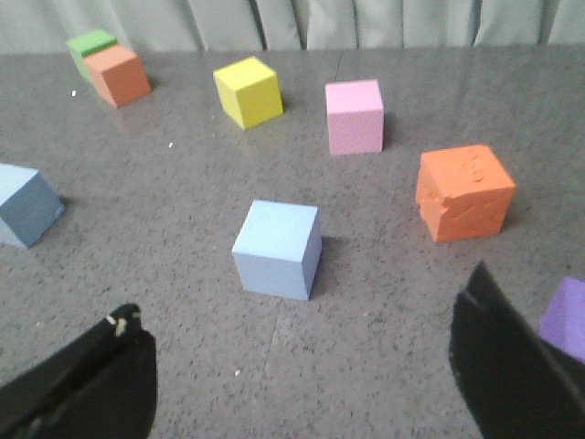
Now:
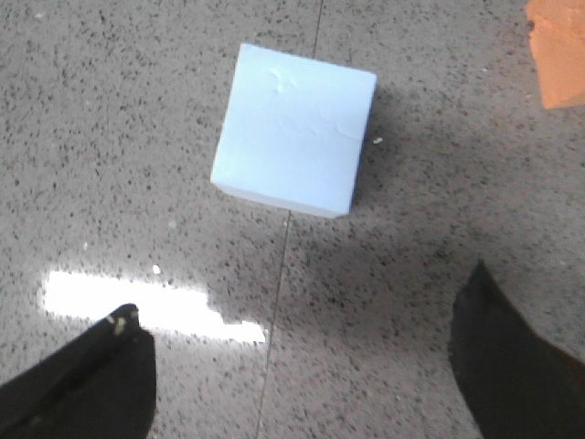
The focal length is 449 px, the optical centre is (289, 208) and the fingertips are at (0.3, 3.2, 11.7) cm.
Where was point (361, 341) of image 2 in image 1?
[325, 374]
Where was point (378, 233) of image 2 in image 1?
[337, 308]
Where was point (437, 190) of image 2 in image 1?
[373, 285]
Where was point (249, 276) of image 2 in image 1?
[253, 335]
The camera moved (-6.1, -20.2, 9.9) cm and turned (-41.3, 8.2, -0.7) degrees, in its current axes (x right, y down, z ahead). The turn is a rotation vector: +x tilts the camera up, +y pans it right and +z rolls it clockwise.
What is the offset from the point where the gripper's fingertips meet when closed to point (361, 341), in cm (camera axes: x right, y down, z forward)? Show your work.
Match in image 1: (325, 374)
Lens distortion: small
Corrected for the turn = (325, 374) rotated by (41.3, -8.2, 0.7) degrees = (258, 35)
Shift in y = 35 − 341 = -306 px
Pixels from centre = 35 − 208 = -173 px
Depth = (focal length × move down − pixels from centre × move ahead) / shift = (449 × (-20.2) − (-173) × 9.9) / (-306) = (-9069.8 − (-1712.7)) / (-306) = -7357.1 / (-306) = 24.0 cm
Right of the camera = (x − centre x) × depth / focal length = (361 − 289) × 24.0 / 449 = 3.8 cm
Down from the camera = (y − centre y) × depth / focal length = (341 − 208) × 24.0 / 449 = 7.1 cm
From the fingertips = (right, down, depth) − fingertips = (3.8, 7.1, 24.0) − (0.3, 3.2, 11.7) = (3.5, 3.9, 12.3) cm
Between the fingers? no
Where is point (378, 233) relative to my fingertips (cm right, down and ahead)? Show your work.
Match in image 1: (337, 308)
Lens distortion: small
Corrected for the turn = (337, 308) rotated by (41.3, -8.2, 0.7) degrees = (272, -38)
Shift in y = -38 − 233 = -271 px
Pixels from centre = -38 − 208 = -246 px
Depth = (focal length × move down − pixels from centre × move ahead) / shift = (449 × (-20.2) − (-246) × 9.9) / (-271) = (-9069.8 − (-2435.4)) / (-271) = -6634.4 / (-271) = 24.5 cm
Right of the camera = (x − centre x) × depth / focal length = (378 − 289) × 24.5 / 449 = 4.9 cm
Down from the camera = (y − centre y) × depth / focal length = (233 − 208) × 24.5 / 449 = 1.4 cm
From the fingertips = (right, down, depth) − fingertips = (4.9, 1.4, 24.5) − (0.3, 3.2, 11.7) = (4.6, -1.8, 12.8) cm
Between the fingers? no
